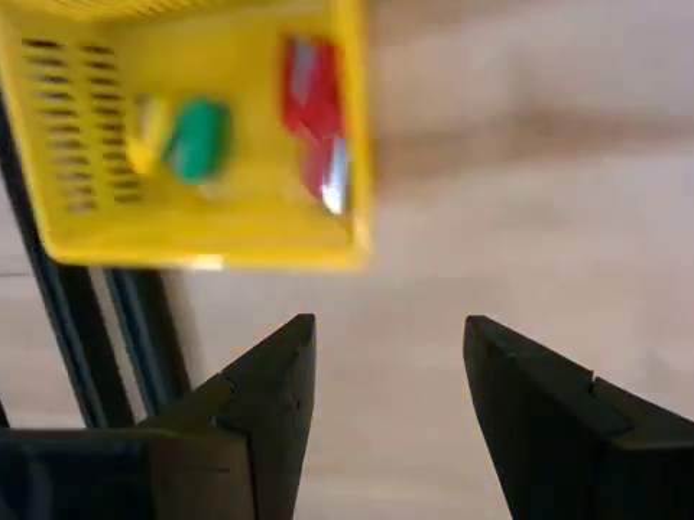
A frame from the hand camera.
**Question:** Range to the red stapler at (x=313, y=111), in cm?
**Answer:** About 19 centimetres.

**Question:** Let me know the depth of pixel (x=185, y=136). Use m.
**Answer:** About 0.20 metres.

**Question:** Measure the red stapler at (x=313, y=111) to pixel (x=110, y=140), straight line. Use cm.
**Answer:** About 11 centimetres.

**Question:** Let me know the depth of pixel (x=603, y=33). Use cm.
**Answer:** About 16 centimetres.

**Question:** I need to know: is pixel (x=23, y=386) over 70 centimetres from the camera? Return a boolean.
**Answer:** False

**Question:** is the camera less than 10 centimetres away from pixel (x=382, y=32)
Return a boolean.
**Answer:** False

